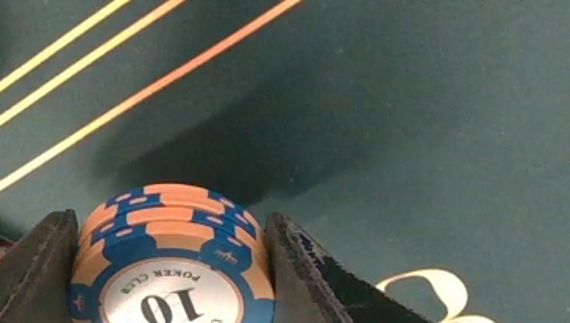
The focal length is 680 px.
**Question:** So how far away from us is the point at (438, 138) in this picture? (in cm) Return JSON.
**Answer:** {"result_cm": 15.3}

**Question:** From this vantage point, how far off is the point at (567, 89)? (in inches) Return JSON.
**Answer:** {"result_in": 5.8}

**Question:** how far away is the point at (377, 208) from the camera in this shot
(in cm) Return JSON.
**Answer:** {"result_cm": 16.3}

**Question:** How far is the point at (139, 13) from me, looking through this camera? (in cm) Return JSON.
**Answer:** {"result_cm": 13.1}

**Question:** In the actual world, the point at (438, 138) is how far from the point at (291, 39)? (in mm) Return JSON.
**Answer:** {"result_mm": 40}

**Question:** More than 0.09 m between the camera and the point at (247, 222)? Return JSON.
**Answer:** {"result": true}

